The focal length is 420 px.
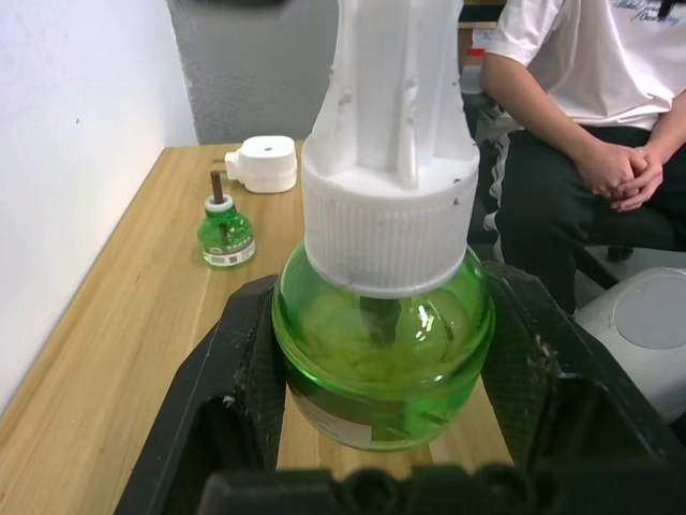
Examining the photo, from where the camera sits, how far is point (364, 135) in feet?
0.19

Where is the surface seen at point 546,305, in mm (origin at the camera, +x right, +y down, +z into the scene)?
(35, 8, 72)

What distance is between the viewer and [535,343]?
66mm

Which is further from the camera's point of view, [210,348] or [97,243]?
[97,243]

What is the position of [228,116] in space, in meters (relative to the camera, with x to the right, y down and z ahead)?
(-0.193, -0.240, 0.725)

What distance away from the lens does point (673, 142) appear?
0.82m

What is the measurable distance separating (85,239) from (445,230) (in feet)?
1.22

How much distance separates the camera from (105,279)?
1.113ft

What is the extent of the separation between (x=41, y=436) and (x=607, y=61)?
1.03 m

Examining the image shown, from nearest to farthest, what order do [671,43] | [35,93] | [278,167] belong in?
[35,93] < [278,167] < [671,43]

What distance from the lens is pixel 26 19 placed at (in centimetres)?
29.2

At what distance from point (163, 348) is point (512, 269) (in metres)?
0.25

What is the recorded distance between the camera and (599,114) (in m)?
0.86

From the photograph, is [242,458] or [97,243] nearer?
[242,458]

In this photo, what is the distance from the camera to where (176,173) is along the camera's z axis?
1.641 feet

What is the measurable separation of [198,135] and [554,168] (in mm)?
677

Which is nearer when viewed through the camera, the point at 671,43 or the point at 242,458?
the point at 242,458

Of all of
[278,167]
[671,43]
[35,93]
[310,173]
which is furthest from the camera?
[671,43]

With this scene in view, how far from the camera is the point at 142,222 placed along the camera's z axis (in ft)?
1.35

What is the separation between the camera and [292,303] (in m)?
0.07

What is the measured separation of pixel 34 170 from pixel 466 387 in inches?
13.12

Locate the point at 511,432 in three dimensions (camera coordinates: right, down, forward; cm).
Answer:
(3.0, 3.1, 7.3)

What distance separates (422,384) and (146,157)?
1.681 feet
